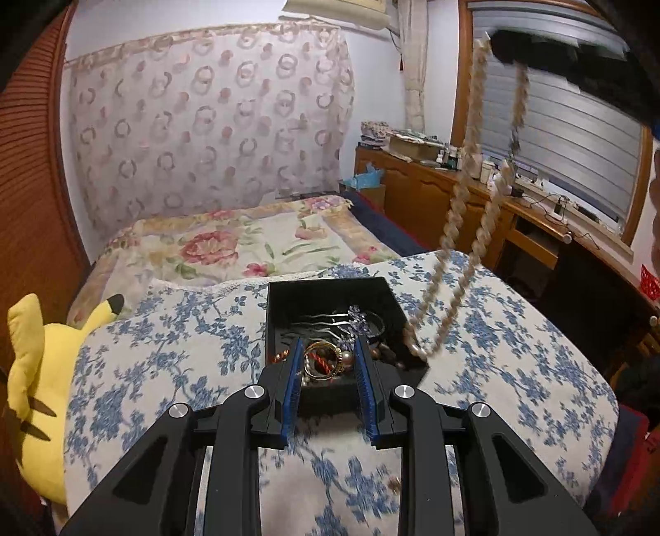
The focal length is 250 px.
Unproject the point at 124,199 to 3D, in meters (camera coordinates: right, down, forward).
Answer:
(-1.566, -0.620, 1.387)

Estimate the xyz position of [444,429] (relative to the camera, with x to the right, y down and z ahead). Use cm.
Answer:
(3.6, 4.7, 6.4)

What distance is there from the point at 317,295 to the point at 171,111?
1.907 m

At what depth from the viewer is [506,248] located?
114.8 centimetres

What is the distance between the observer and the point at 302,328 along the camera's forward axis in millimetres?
286

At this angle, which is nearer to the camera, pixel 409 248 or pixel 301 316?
pixel 301 316

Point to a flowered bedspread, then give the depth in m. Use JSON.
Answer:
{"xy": [231, 243], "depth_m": 1.000}

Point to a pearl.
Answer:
[347,358]

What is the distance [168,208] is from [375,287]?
196.4cm

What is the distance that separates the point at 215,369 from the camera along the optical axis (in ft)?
0.759

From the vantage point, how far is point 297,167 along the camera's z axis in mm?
1945

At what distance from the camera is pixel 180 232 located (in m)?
1.060

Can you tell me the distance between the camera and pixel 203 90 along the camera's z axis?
125.7 cm

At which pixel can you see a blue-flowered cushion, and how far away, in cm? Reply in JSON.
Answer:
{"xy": [173, 355], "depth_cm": 23.8}

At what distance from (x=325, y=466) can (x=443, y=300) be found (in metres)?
0.274

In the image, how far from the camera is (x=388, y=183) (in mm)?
1838

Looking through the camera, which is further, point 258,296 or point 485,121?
point 485,121

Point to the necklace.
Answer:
(464, 198)

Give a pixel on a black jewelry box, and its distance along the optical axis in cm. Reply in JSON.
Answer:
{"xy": [330, 295], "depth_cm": 28.0}

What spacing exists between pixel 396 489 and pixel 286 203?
4.526ft

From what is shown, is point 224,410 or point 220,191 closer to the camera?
point 224,410

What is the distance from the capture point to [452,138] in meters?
1.603

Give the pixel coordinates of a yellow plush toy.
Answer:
[29, 371]
